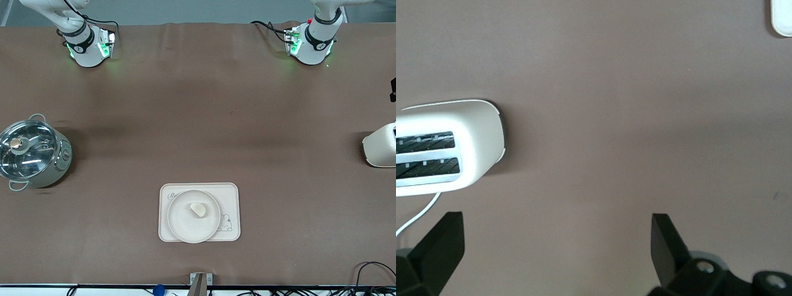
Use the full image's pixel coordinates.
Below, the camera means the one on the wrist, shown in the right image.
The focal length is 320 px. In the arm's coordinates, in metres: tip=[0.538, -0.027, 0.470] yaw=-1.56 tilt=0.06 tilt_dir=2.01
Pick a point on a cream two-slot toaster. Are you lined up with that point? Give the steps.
Cream two-slot toaster: at (422, 157)
Where the gripper would land: (585, 116)
Gap right in the image ≈ -0.256 m
Gap up in the image ≈ -0.043 m
Image right, in the arm's axes = (cos(yaw), sin(yaw)) = (cos(-1.56), sin(-1.56)) = (0.011, -1.000)
Image up, in the arm's axes = (-sin(yaw), cos(yaw)) = (1.000, 0.011)
Move = gap right * image right + gap up * image up = -0.256 * (0.011, -1.000) + (-0.043) * (1.000, 0.011) = (-0.046, 0.256) m
Target = tip + move = (0.538, -0.027) + (-0.046, 0.256) = (0.492, 0.229) m
Length of the move = sqrt((-0.046)^2 + 0.256^2) = 0.260 m
Lined up (within 0.02 m)? 0.260 >= 0.02, so no
